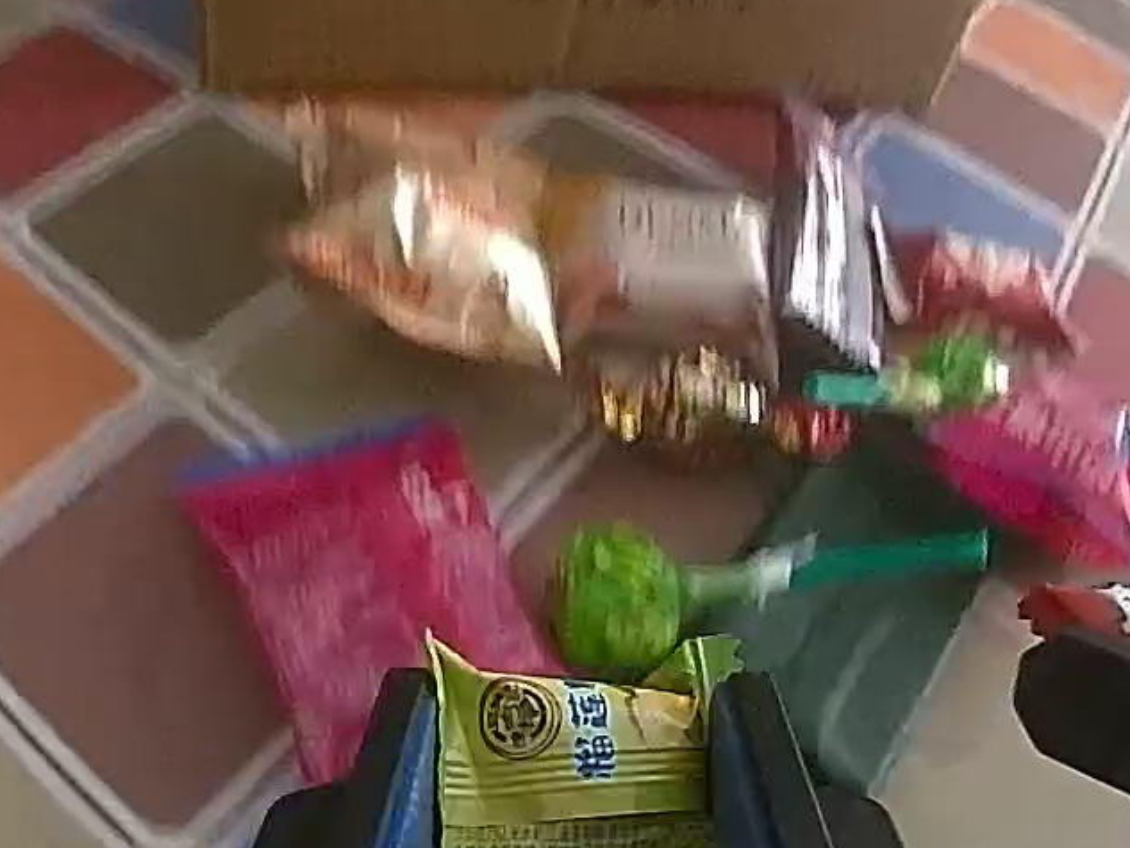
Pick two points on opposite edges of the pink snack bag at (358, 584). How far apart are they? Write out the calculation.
Physical size ≈ 4.8 cm
Edges: (254, 631), (492, 524)
Apparent size = √((492 − 254)² + (631 − 524)²) = 261 px
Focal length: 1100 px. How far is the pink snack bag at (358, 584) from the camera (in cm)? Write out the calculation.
Depth = focal length × physical size / apparent size = 1100 × 4.8 / 261 = 20.2 cm
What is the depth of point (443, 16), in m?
0.280
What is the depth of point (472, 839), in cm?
11.0
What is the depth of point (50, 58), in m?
0.295
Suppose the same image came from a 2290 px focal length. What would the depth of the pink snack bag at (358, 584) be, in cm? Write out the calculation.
Depth = focal length × physical size / apparent size = 2290 × 4.8 / 261 = 42.1 cm
